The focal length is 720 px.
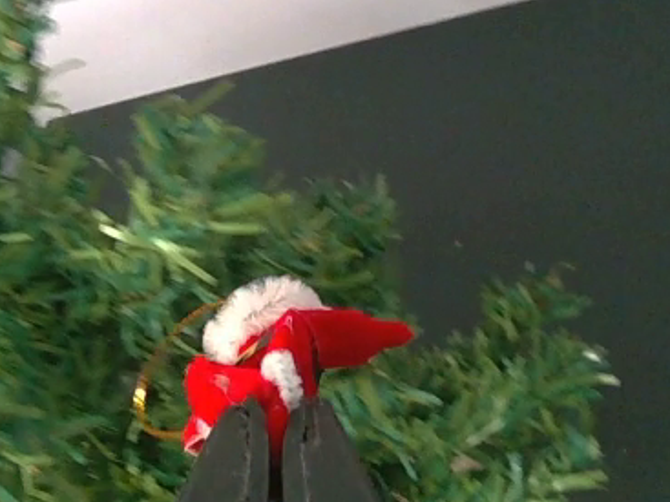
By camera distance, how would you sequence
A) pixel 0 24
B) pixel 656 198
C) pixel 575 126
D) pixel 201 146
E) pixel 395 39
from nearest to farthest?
pixel 0 24
pixel 201 146
pixel 656 198
pixel 575 126
pixel 395 39

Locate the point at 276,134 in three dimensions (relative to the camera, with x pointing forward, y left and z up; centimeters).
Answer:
(68.6, 5.7, 11.3)

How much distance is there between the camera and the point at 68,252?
0.15m

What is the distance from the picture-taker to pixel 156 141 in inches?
6.87

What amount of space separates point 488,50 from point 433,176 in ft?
0.41

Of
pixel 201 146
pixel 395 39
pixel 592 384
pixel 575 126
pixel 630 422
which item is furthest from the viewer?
pixel 395 39

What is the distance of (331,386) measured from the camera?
0.624ft

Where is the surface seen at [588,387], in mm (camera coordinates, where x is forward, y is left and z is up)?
(240, -79, -43)

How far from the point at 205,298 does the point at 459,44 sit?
1.725ft

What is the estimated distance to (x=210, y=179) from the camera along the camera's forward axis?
16.1 centimetres

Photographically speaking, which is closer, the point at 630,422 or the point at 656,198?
the point at 630,422

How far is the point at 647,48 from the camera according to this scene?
0.54m

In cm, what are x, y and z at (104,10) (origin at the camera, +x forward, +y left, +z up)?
(71.2, 24.1, 25.3)

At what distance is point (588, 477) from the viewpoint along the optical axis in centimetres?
21.9

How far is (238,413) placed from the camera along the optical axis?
0.09 metres

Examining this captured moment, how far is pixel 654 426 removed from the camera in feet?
1.39

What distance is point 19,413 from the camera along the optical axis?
13.6cm

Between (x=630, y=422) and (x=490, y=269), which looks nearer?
(x=630, y=422)

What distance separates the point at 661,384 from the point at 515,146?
20.0cm

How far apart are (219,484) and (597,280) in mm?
442

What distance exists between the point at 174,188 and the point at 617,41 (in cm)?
48.9

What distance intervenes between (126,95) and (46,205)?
2.427ft

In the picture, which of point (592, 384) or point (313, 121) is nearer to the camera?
point (592, 384)
